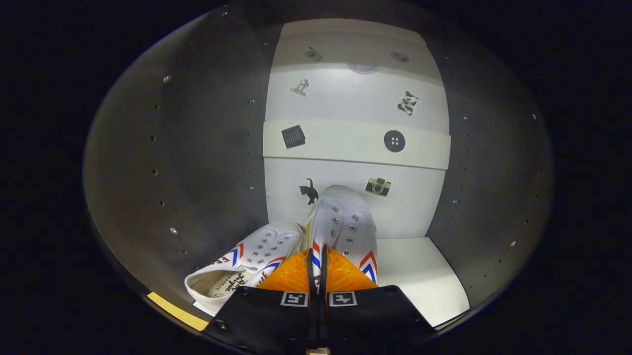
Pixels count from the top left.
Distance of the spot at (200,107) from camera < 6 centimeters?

no

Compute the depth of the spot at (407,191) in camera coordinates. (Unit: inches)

The camera is 10.2 inches from the spot at (407,191).

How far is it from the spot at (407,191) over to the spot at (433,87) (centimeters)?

It's about 24.5 centimeters.

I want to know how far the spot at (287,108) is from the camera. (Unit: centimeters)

25.0 centimeters.

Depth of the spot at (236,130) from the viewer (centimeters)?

Its depth is about 18.7 centimeters.

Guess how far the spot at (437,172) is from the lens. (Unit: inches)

Looks like 9.5 inches.

